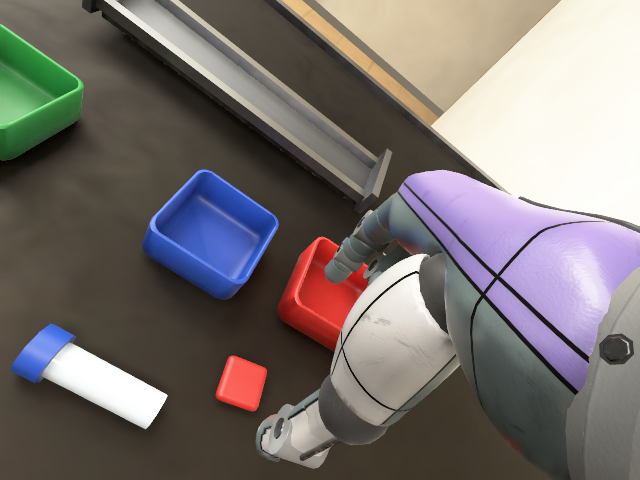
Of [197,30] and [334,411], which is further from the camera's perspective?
[197,30]

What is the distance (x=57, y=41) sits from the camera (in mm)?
313

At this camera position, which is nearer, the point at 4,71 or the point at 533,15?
the point at 4,71

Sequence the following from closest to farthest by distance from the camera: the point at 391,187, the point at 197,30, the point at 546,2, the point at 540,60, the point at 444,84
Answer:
1. the point at 197,30
2. the point at 391,187
3. the point at 540,60
4. the point at 546,2
5. the point at 444,84

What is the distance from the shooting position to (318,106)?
19.09 inches

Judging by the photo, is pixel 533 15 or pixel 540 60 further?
pixel 533 15

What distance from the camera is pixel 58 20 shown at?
325 millimetres

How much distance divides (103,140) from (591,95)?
143.2 centimetres

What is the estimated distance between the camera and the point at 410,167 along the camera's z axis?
536 millimetres

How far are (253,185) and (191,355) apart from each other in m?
0.17

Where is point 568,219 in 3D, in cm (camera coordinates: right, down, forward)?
(4.7, -0.4, 7.0)

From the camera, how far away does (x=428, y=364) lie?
0.286 ft

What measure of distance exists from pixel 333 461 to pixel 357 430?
0.19 metres

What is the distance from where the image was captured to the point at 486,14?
265.0 centimetres

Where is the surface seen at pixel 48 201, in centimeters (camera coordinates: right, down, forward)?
(-18.0, -2.6, 24.4)

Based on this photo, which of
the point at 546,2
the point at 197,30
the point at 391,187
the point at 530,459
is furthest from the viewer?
the point at 546,2

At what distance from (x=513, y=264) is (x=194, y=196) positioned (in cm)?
27.7

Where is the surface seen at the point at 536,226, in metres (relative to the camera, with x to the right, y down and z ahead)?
(0.041, -0.003, 0.069)

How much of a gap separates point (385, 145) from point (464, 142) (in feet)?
4.93

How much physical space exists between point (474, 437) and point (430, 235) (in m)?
0.33

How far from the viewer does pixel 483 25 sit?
2.70m

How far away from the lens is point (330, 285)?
0.34 m

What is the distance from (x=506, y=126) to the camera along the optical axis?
61.52 inches
